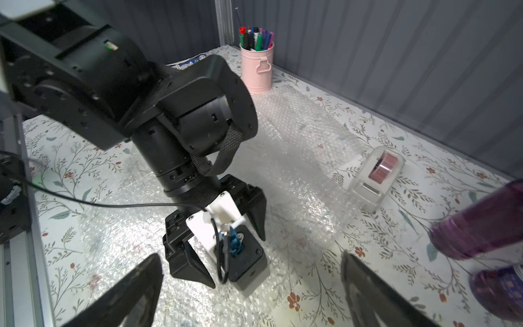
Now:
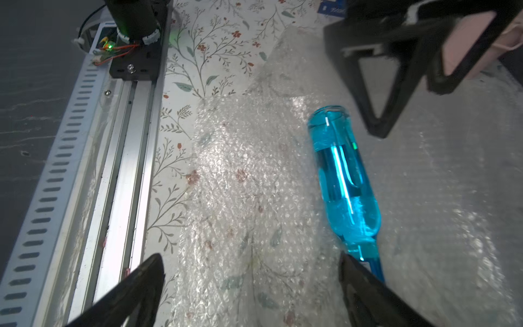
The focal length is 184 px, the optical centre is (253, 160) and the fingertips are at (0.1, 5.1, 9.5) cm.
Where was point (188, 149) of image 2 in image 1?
[81, 262]
